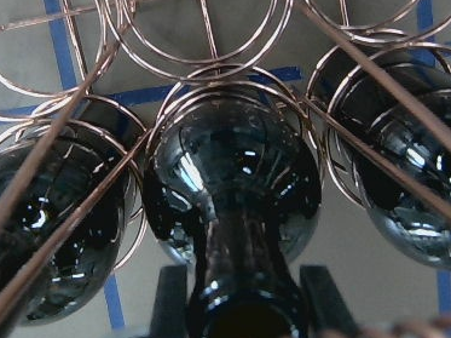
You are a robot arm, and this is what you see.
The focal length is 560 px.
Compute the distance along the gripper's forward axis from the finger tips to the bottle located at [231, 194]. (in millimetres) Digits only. 20
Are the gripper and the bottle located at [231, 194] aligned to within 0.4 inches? Nope.
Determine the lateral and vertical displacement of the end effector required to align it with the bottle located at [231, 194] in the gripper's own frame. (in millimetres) 3 to the left / 25 up
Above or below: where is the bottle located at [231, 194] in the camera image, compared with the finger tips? Above.
